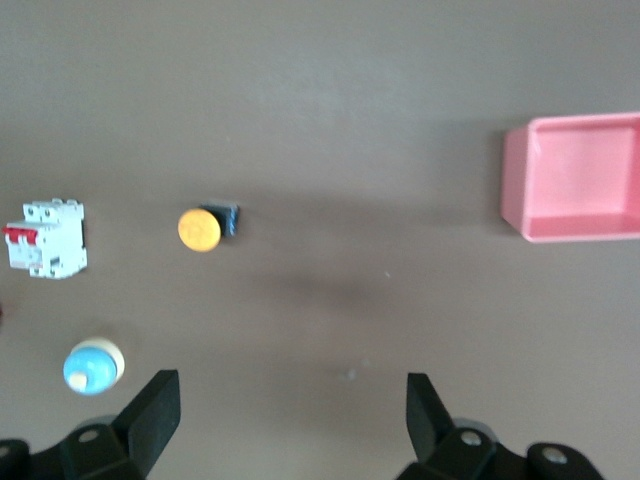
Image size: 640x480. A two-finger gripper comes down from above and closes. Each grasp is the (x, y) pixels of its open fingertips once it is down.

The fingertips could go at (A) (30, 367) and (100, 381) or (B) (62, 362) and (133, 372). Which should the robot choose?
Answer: B

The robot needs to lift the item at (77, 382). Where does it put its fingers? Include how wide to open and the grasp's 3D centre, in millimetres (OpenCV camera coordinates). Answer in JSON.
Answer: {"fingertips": [[72, 339], [122, 386]], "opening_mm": 83, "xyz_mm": [-276, 149, 471]}

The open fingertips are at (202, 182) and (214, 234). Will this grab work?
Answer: No

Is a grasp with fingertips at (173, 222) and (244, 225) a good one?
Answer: Yes

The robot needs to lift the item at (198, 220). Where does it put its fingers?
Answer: [[192, 198], [225, 251]]

